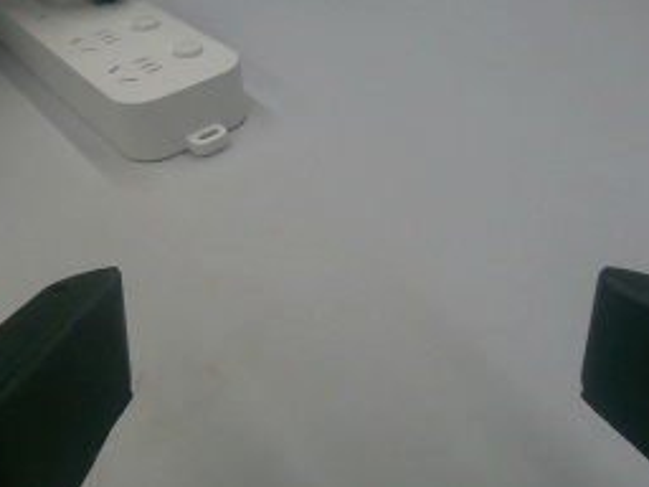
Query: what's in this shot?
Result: A wrist-camera view of a white power strip at the upper left of a plain pale surface, with two dark gripper fingers at the lower edges.
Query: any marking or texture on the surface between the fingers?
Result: mostly plain, a few faint smudges
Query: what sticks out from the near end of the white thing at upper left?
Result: a small white loop with a slot
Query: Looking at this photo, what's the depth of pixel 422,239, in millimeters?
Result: about 220 millimeters
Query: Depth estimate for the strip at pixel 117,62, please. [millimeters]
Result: about 258 millimeters
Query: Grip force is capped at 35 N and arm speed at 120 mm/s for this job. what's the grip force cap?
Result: The grip force cap is 35 N.
